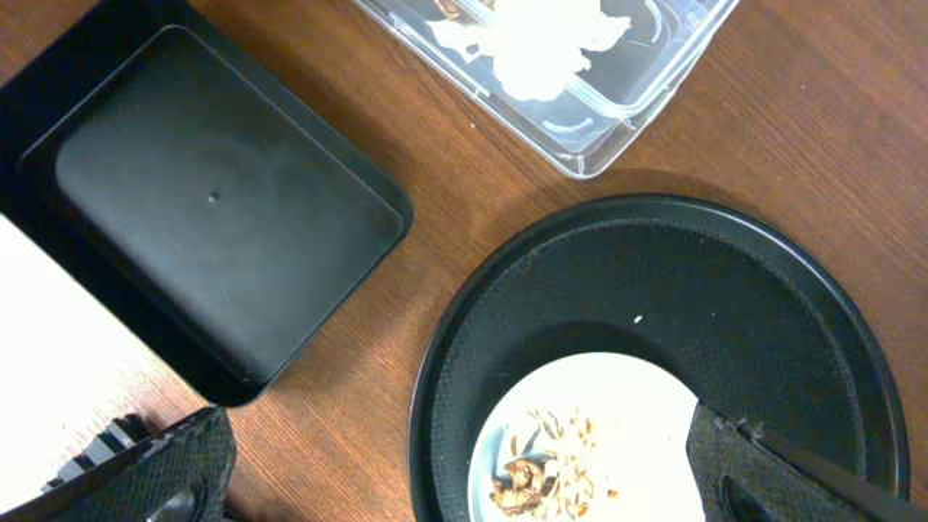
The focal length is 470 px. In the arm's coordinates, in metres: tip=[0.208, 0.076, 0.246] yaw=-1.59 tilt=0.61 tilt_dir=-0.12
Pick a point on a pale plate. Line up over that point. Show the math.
Pale plate: pixel (627, 393)
Spot straight below the gripper: (438, 359)
Offset right in the image ≈ 0.138 m
Offset up in the image ≈ -0.023 m
Image right, in the arm's axes = (cos(yaw), sin(yaw)) = (cos(-1.59), sin(-1.59)) = (-0.019, -1.000)
Image up, in the arm's axes = (-sin(yaw), cos(yaw)) = (1.000, -0.019)
Move = offset right * image right + offset up * image up = 0.138 * (-0.019, -1.000) + (-0.023) * (1.000, -0.019) = (-0.026, -0.138) m
Target = tip + move = (0.208, 0.076) + (-0.026, -0.138) = (0.182, -0.062) m
Length of the move = sqrt((-0.026)^2 + (-0.138)^2) = 0.140 m
Already lined up (within 0.02 m)? 0.140 >= 0.02, so no
